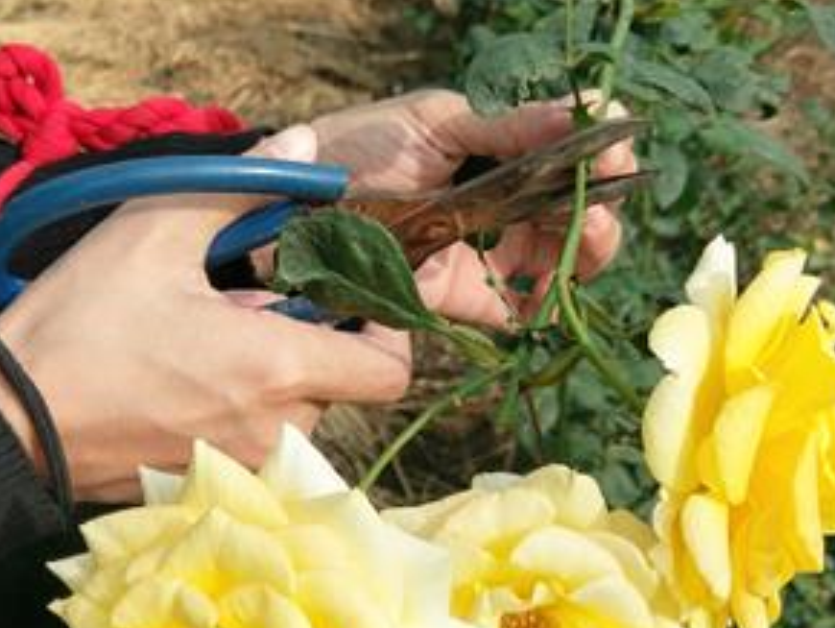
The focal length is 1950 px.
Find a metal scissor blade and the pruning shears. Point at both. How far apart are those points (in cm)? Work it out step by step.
Metal scissor blade: pixel (502, 194), depth ≈ 50.6 cm
Pruning shears: pixel (321, 188), depth ≈ 53.2 cm
Offset in the image plane ≈ 4.8 cm
Depth offset = 53.2 - 50.6 = 2.6 cm
Distance = √(offset in the image plane² + depth offset²) = √(4.8² + 2.6²) = 5.5 cm
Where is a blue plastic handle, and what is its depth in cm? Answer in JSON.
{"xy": [156, 185], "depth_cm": 51.9}
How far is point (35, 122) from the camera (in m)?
0.724
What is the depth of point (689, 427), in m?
0.424
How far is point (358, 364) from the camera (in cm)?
58.3
